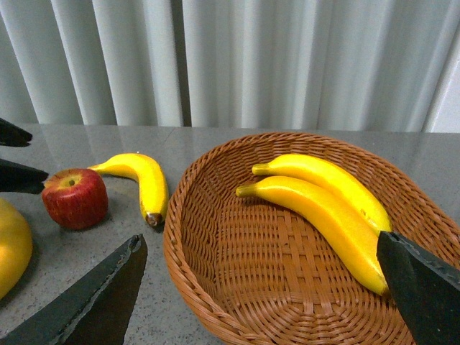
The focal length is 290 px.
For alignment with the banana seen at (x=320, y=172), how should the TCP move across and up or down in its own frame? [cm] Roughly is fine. 11 centimetres to the right, 11 centimetres down
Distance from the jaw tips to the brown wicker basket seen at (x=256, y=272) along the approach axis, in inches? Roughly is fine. 5 inches
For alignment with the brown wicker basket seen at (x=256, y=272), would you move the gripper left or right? right
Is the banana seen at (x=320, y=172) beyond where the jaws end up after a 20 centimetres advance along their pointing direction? yes
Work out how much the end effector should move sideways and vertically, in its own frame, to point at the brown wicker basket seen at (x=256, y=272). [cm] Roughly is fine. 2 centimetres to the right, 15 centimetres down
